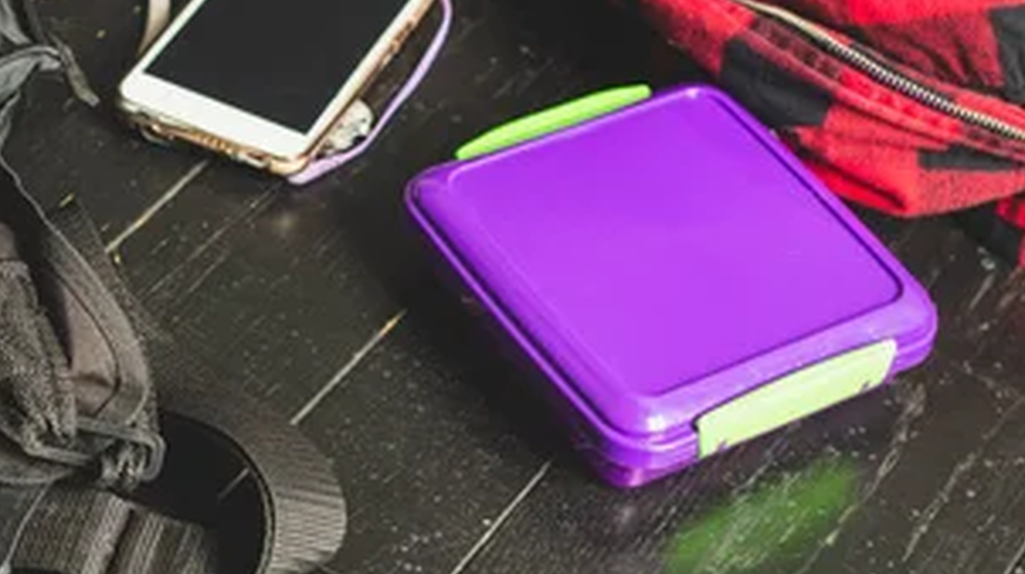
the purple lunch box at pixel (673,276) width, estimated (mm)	133
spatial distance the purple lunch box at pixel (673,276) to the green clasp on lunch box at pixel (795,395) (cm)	5.9
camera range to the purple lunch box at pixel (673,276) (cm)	110.7
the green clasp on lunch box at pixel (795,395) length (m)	0.071
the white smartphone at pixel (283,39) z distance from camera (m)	1.201
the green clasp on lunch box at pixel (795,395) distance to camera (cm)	108.5
